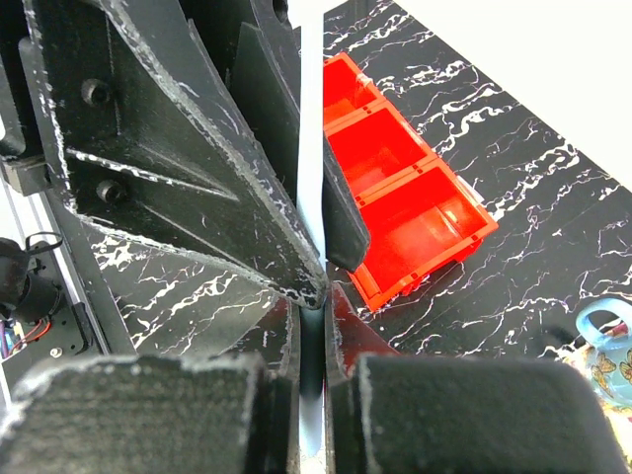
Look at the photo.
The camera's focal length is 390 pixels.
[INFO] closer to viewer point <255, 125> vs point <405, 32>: Point <255, 125>
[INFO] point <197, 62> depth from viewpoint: 9.1 centimeters
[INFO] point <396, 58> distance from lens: 69.7 centimeters
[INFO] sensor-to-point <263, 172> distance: 9.7 centimeters
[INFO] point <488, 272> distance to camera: 52.2 centimeters
